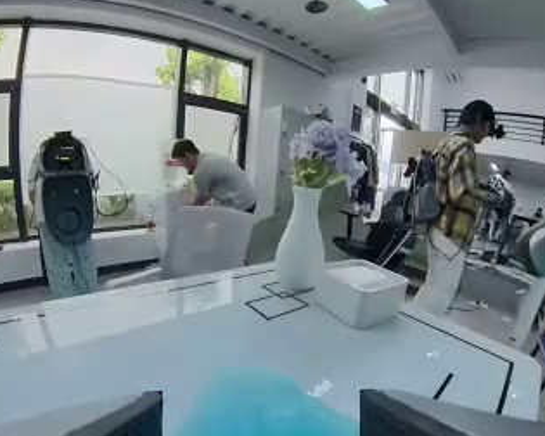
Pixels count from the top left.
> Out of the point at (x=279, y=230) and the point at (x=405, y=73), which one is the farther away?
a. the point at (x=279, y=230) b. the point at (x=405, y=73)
b.
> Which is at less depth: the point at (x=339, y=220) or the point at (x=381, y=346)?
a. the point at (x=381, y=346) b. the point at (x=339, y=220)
a.
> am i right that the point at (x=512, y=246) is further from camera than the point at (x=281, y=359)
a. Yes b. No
a.
